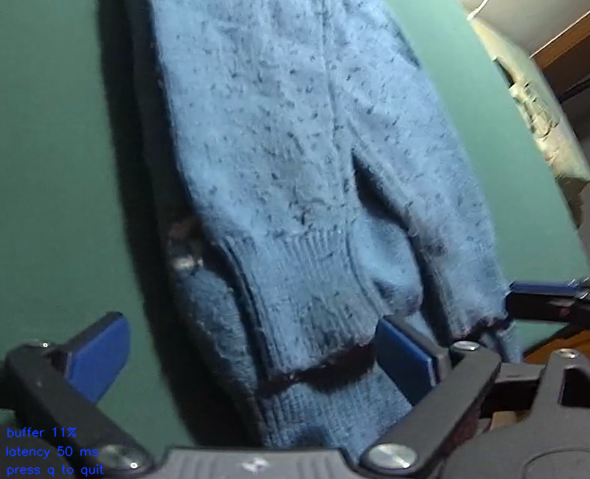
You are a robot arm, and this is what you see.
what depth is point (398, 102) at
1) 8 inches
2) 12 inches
2
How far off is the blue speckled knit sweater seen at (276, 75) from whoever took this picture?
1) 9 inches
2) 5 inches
1
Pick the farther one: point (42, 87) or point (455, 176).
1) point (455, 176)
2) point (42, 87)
1
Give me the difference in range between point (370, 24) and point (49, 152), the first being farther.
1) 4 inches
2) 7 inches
2
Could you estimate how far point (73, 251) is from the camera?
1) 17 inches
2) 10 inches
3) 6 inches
3
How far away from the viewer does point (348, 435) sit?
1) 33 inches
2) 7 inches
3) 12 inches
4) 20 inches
2
